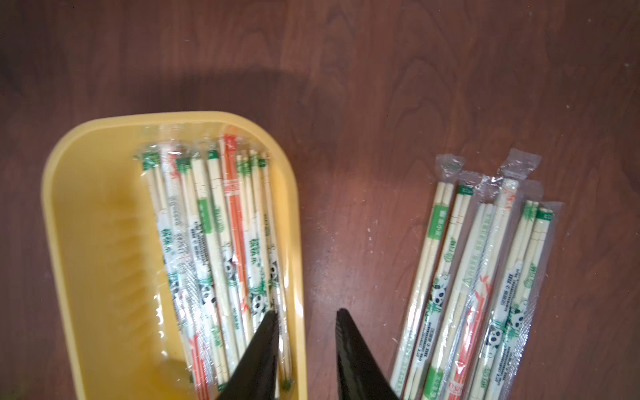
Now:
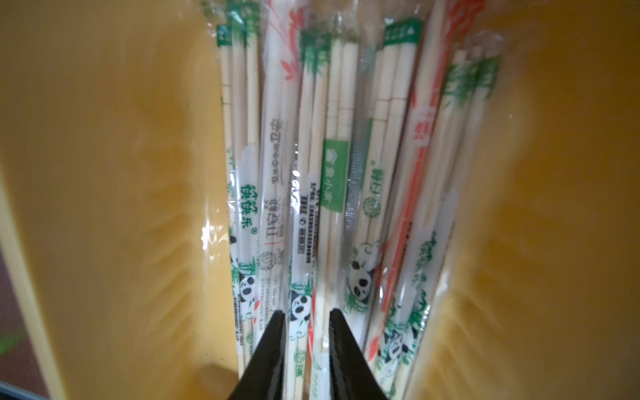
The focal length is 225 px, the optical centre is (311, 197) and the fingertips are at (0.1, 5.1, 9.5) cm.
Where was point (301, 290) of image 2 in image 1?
[204, 282]
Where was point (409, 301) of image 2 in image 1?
[254, 274]
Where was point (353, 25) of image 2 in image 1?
[200, 150]
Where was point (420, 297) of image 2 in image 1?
[261, 271]
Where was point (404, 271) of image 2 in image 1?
[246, 257]
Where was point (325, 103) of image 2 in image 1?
[193, 184]
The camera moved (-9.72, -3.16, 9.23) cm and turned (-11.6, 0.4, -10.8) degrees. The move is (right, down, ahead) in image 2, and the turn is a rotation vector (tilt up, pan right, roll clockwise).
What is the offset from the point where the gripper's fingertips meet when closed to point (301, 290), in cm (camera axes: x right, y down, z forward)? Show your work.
Match in image 1: (204, 282)
Lens distortion: small
Without the rotation = (204, 282) rotated by (11.6, -0.4, 10.8) degrees = (198, 213)
Shift in x = 198 - 301 = -103 px
Pixels from centre = 198 - 311 = -113 px
Depth = (focal length × move right - pixels from centre × move ahead) / shift = (225 × (-9.72) - (-113) × 9.23) / (-103) = (-2187 - (-1042.99)) / (-103) = -1144.01 / (-103) = 11.1 cm
Right of the camera ≈ -0.5 cm
Down from the camera ≈ 4.3 cm
From the fingertips = (right, down, depth) - fingertips = (-0.5, 4.3, 11.1) - (0.1, 5.1, 9.5) = (-0.6, -0.8, 1.6) cm
Between the fingers? no
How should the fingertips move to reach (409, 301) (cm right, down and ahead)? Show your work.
Match in image 1: (254, 274)
Lens distortion: small
Without the rotation = (254, 274) rotated by (11.6, -0.4, 10.8) degrees = (246, 215)
Shift in x = 246 - 409 = -163 px
Pixels from centre = 246 - 311 = -65 px
Depth = (focal length × move right - pixels from centre × move ahead) / shift = (225 × (-9.72) - (-65) × 9.23) / (-163) = (-2187 - (-599.95)) / (-163) = -1587.05 / (-163) = 9.7 cm
Right of the camera ≈ 4.2 cm
Down from the camera ≈ 4.2 cm
From the fingertips = (right, down, depth) - fingertips = (4.2, 4.2, 9.7) - (0.1, 5.1, 9.5) = (4.1, -0.9, 0.2) cm
Between the fingers? maybe
